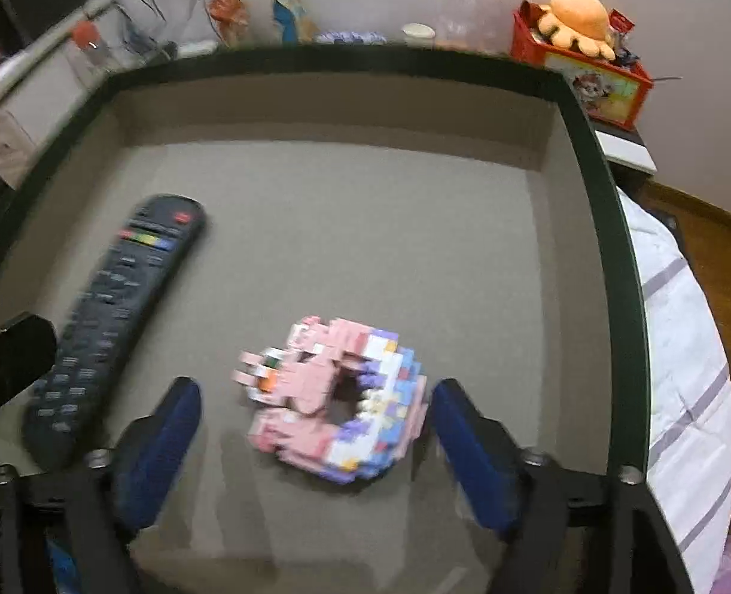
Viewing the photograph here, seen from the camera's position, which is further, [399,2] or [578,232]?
[399,2]

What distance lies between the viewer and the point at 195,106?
186mm

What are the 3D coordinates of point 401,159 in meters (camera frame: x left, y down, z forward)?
(-0.020, -0.072, 0.185)

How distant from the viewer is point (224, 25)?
0.701 m

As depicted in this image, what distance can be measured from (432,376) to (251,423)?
0.070 metres

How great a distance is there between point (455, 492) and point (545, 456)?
2.04 inches

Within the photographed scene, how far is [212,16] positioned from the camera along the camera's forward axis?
66.0cm

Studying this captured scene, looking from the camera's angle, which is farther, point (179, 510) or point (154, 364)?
point (154, 364)

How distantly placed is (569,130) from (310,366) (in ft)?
0.493

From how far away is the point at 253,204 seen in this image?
17.4 cm

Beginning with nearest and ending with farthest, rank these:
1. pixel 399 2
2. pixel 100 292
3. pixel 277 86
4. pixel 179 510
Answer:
pixel 179 510, pixel 100 292, pixel 277 86, pixel 399 2

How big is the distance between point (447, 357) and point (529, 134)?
126 millimetres

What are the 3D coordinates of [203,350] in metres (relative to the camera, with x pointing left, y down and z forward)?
(0.066, 0.023, 0.141)

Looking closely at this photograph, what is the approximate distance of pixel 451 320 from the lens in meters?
0.146

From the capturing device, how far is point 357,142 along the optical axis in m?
0.191

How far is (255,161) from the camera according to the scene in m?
0.188

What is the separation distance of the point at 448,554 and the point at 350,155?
18.9 cm

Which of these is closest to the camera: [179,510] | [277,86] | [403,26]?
[179,510]

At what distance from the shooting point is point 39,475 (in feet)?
0.175

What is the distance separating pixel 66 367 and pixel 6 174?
1.099 m

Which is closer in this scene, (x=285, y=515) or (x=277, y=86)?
(x=285, y=515)

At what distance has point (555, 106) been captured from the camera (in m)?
0.151

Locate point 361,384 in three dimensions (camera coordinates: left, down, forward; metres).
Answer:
(0.001, 0.028, 0.116)
